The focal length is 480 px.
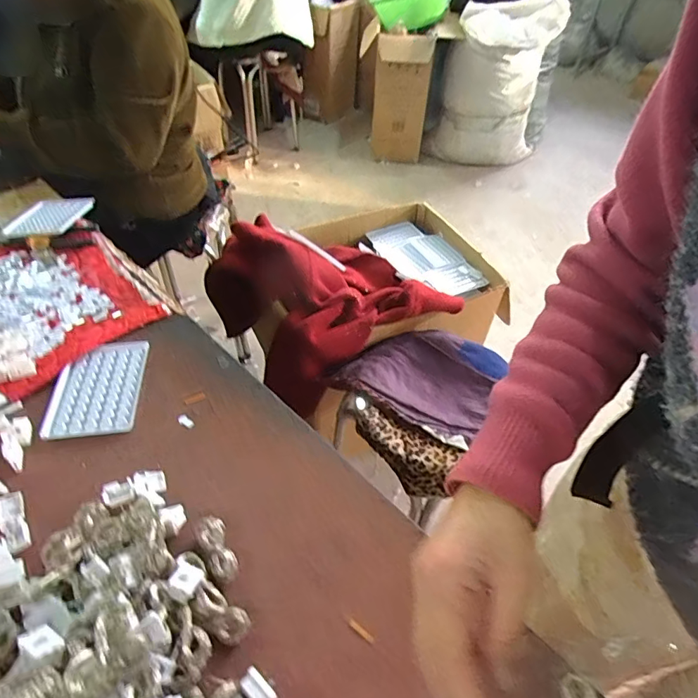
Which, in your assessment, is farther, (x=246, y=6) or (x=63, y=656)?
(x=246, y=6)

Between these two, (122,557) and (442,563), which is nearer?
(442,563)

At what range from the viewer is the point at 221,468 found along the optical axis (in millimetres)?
498

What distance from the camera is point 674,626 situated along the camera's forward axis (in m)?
0.368

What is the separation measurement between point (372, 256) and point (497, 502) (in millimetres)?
879

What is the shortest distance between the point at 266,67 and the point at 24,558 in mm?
2531

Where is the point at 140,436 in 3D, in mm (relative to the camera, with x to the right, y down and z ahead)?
(-223, 94, 512)

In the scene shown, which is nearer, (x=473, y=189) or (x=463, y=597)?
(x=463, y=597)

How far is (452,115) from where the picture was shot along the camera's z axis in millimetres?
2378

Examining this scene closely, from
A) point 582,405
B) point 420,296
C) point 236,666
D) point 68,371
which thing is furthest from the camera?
point 420,296

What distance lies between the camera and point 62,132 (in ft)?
2.785

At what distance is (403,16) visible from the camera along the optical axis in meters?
2.179

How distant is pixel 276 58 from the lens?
2316 mm

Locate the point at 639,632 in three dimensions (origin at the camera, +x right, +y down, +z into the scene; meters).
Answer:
(0.239, 0.233, 0.393)

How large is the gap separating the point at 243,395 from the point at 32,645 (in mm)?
288

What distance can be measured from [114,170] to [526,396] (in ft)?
3.100

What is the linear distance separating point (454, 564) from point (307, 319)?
2.260ft

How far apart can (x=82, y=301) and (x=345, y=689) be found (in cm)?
56.5

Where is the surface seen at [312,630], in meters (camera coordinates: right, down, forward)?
(-0.031, 0.233, 0.396)

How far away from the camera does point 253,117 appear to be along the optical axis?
2561 mm

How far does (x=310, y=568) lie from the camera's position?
428mm

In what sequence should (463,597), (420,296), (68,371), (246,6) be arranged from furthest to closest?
(246,6) → (420,296) → (68,371) → (463,597)

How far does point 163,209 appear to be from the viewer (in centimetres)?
109.3
